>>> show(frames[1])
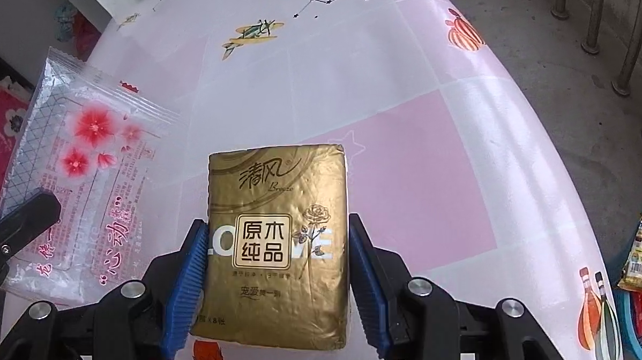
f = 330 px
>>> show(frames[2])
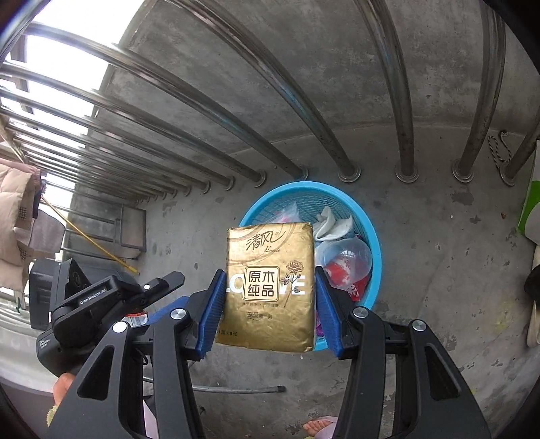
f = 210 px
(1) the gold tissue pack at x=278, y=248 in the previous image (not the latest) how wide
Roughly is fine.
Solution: 5 centimetres.
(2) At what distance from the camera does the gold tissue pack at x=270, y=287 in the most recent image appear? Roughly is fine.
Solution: 10 centimetres.
